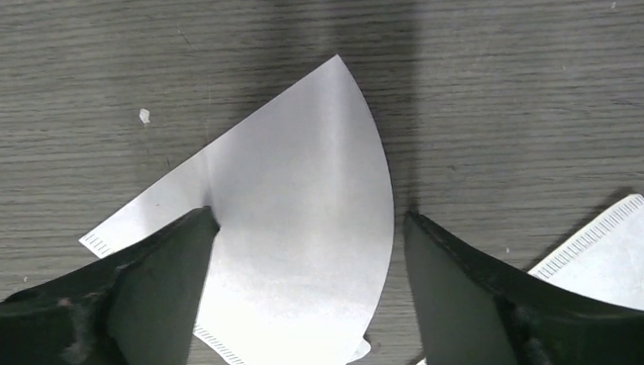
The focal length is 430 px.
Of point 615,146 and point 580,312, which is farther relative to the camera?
point 615,146

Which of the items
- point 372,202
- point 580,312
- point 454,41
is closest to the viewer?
point 580,312

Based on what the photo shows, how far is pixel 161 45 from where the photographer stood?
0.409 ft

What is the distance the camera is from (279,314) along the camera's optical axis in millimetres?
174

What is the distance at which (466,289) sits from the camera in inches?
3.63

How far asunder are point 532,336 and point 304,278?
10.8cm

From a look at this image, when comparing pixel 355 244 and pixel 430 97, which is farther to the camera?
pixel 355 244

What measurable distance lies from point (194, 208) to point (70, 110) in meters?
0.05

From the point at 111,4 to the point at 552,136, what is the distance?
5.48 inches

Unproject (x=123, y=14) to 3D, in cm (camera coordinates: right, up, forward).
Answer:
(-5.7, 4.9, 12.1)

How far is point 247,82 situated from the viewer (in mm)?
130

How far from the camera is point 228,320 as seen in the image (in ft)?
0.58

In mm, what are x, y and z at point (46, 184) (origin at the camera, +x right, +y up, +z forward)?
(-97, -1, 148)

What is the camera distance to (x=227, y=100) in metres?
0.13

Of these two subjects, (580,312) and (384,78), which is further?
(384,78)

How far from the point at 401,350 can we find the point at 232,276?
0.257 ft

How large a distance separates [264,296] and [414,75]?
0.10 m

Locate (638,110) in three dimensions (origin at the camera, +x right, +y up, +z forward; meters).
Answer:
(0.097, 0.022, 0.131)

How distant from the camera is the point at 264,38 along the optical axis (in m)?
0.12

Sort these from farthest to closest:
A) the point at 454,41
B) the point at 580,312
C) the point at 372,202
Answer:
1. the point at 372,202
2. the point at 454,41
3. the point at 580,312

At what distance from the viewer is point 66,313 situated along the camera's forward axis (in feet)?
0.21

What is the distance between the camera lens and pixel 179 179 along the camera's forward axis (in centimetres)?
14.6

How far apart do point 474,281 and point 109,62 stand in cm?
11.8
